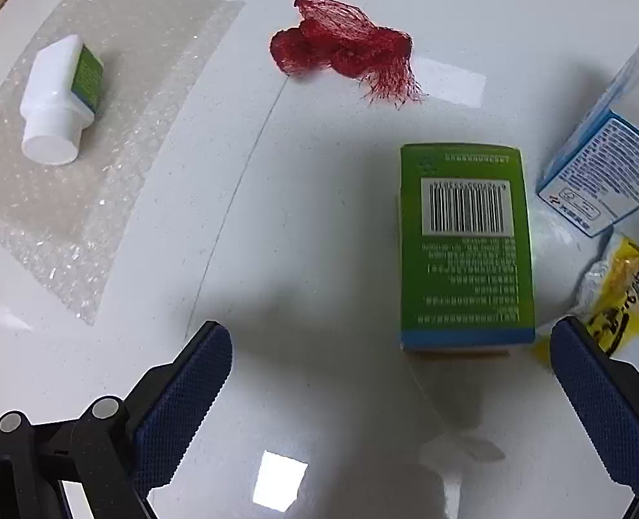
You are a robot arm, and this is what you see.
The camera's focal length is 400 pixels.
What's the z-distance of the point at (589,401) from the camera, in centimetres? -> approximately 7.6 cm
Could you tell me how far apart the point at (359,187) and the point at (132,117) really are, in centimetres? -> approximately 14.2 cm
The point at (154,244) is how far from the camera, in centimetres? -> approximately 18.9 cm
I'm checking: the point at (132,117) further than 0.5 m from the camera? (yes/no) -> no
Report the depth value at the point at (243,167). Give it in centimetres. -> approximately 19.4 cm
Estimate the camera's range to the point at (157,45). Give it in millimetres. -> approximately 220 mm
